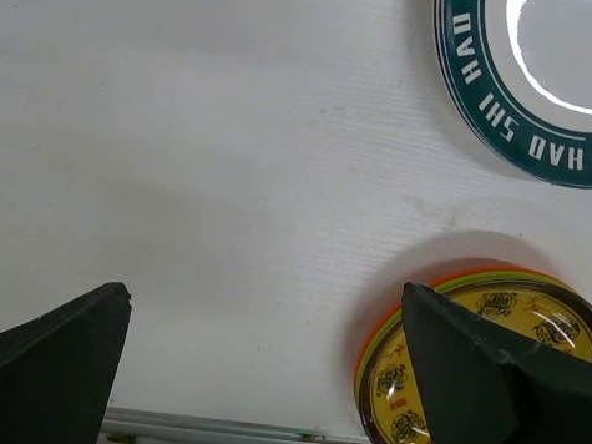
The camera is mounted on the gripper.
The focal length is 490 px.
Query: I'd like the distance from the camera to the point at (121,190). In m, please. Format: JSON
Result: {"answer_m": 0.259}
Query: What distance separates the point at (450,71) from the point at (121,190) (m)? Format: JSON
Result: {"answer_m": 0.174}
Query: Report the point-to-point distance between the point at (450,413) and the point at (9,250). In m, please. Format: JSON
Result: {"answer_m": 0.256}
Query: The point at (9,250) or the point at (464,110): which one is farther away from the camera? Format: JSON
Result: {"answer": "point at (9,250)"}
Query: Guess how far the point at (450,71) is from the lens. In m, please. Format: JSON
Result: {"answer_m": 0.224}
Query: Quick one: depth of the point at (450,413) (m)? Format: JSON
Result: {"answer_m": 0.104}
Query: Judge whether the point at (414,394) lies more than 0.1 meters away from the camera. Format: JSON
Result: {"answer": true}
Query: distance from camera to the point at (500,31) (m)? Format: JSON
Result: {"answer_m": 0.230}
